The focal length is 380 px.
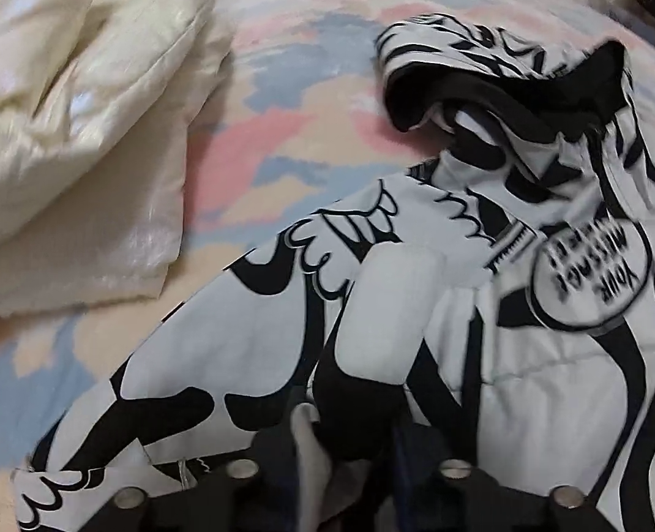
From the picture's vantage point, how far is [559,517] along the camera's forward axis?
0.167 ft

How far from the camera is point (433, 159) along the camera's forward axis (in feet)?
0.676

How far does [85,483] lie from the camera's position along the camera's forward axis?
0.100 metres

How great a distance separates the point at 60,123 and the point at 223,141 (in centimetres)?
13.6

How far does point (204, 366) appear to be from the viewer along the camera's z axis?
13.2 centimetres

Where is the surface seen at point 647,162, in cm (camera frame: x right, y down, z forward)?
(23.5, -8.5, 19.8)

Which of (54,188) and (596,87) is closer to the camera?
(54,188)

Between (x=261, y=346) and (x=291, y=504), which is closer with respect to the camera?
(x=291, y=504)

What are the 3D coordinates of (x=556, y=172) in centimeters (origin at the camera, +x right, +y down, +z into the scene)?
(13.0, -5.6, 18.3)

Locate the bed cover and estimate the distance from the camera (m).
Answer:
[283, 91], 0.276 m

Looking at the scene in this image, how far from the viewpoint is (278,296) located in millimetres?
152

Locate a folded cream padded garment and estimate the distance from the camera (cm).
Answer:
(38, 134), 10.3 cm

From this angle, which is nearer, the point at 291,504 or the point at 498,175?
the point at 291,504

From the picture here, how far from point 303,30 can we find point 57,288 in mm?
355

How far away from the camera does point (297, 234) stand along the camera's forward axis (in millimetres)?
173

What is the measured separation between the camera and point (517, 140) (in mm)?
179

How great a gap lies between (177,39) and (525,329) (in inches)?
9.08

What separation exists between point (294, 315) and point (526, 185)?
15.0 centimetres

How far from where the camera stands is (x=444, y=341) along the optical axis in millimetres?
139
